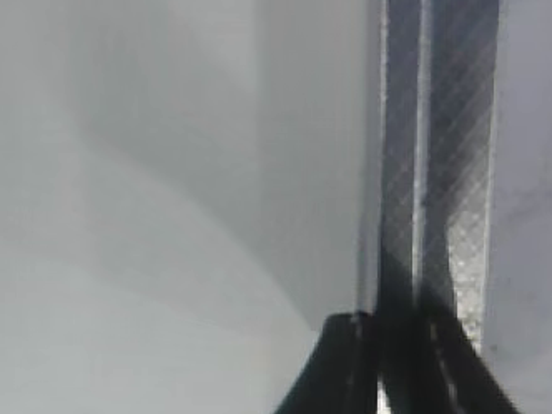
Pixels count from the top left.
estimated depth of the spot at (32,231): 125 millimeters
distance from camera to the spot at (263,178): 121 millimeters
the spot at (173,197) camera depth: 122 millimeters
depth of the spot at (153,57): 115 millimeters
